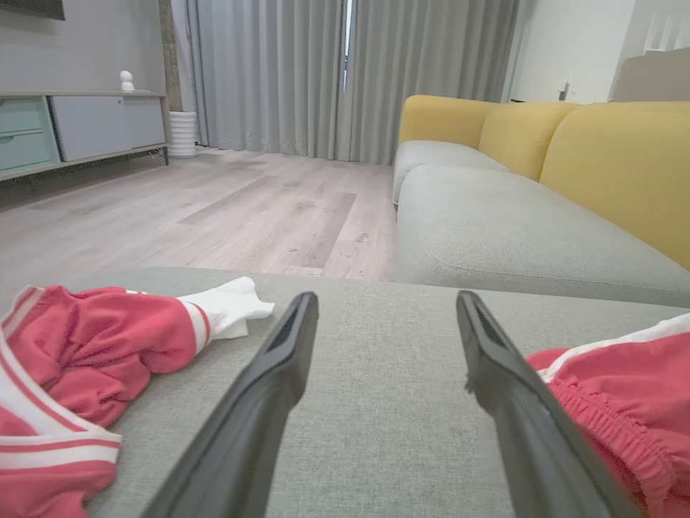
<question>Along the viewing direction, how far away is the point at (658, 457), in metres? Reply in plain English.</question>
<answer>In this image, the depth of the point at (658, 457) is roughly 0.137 metres.</answer>
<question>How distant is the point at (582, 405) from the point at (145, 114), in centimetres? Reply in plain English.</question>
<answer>The Euclidean distance from the point at (145, 114) to the point at (582, 405) measures 289.7 centimetres.</answer>
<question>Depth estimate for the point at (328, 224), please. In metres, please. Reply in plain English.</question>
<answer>The depth of the point at (328, 224) is 1.769 metres.</answer>
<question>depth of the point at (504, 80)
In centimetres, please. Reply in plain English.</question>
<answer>Looking through the camera, the point at (504, 80) is about 318.8 centimetres away.</answer>
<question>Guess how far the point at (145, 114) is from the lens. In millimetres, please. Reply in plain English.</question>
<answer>The point at (145, 114) sits 2468 millimetres from the camera.</answer>
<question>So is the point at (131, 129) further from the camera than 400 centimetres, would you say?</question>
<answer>no</answer>
